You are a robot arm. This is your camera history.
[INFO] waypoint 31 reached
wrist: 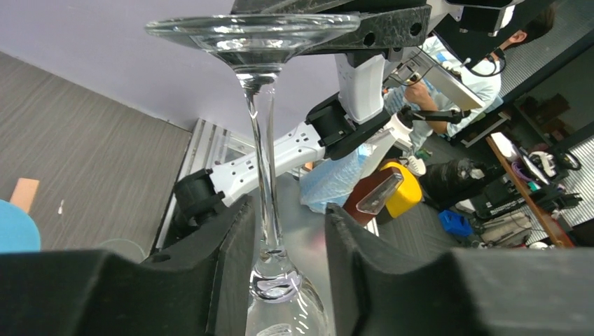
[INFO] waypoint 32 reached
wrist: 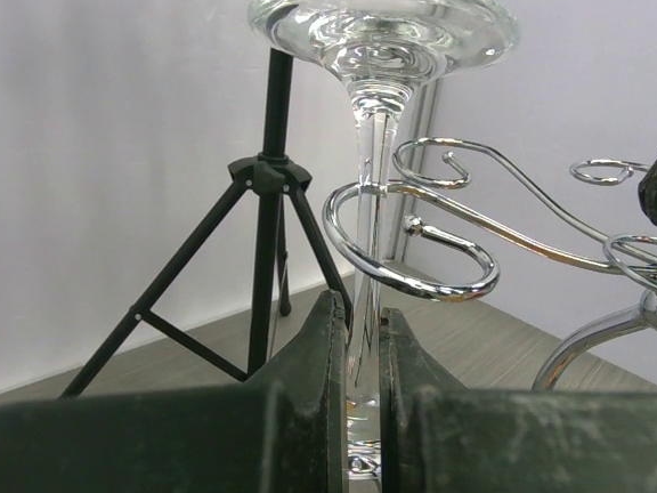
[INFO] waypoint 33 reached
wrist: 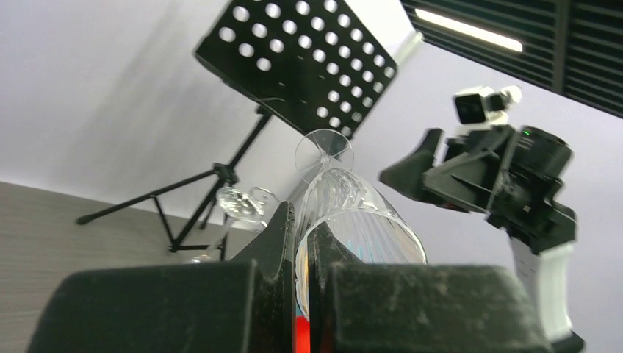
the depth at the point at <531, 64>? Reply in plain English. In this image, the depth of the point at <531, 64> is roughly 3.19m.
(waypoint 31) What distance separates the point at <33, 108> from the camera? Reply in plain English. The point at <33, 108> sits 0.56m from the camera.
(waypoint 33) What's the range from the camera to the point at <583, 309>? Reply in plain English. The z-distance from the camera to the point at <583, 309> is 0.72m.
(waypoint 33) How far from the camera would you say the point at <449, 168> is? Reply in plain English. The camera is separated from the point at <449, 168> by 0.33m.
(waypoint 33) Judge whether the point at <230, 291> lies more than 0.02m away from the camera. yes
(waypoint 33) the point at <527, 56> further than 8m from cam no
